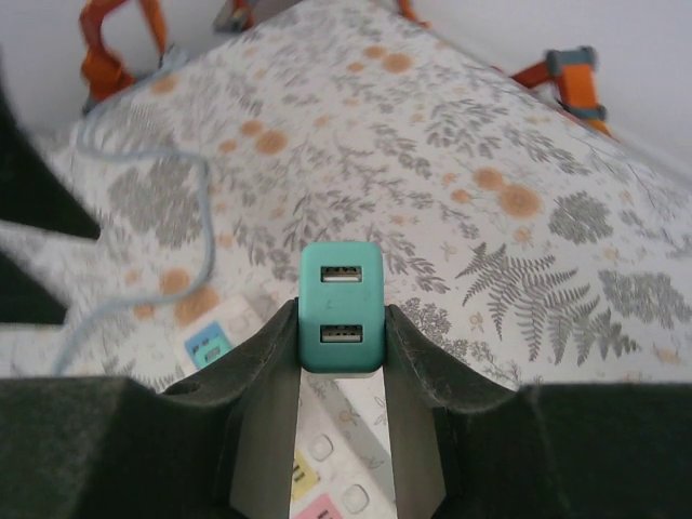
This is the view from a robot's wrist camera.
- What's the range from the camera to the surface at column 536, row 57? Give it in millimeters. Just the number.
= 510
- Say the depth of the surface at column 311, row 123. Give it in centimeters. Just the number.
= 52.8
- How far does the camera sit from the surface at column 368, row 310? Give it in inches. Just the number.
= 5.0
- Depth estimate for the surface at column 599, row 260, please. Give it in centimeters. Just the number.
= 39.1
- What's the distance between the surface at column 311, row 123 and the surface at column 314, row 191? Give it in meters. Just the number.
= 0.108
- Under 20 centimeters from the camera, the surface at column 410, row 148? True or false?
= false
